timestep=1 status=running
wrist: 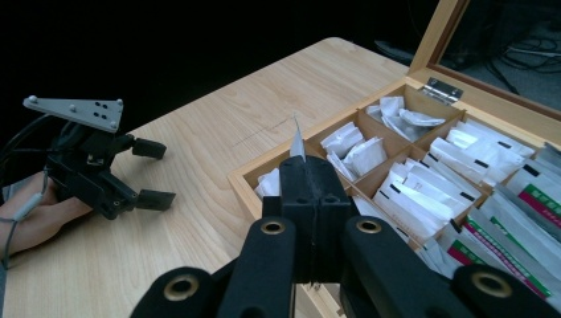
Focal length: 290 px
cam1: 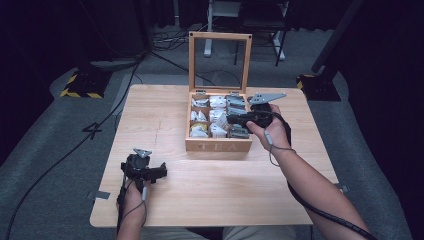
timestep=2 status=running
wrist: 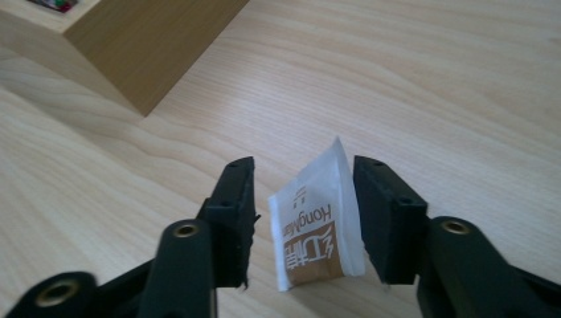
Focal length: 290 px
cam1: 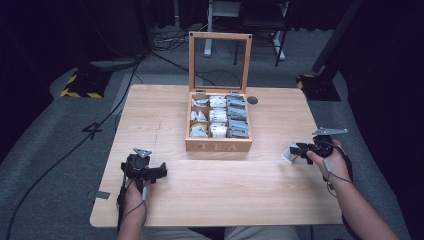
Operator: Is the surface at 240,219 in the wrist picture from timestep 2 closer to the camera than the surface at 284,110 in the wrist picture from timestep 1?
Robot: Yes.
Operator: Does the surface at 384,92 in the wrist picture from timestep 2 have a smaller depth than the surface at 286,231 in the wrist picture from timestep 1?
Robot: No.
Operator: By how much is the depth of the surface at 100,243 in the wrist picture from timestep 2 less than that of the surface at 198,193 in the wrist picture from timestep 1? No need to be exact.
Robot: 0.18 m.
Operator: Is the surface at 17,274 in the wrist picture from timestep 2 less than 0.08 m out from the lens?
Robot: No.
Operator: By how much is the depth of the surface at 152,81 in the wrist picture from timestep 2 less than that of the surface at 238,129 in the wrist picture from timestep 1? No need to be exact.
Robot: 0.22 m.
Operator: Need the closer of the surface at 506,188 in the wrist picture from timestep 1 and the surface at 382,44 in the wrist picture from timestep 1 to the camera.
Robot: The surface at 506,188 in the wrist picture from timestep 1.
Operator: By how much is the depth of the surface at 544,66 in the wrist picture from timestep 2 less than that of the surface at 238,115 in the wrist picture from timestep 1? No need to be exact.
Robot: 0.28 m.
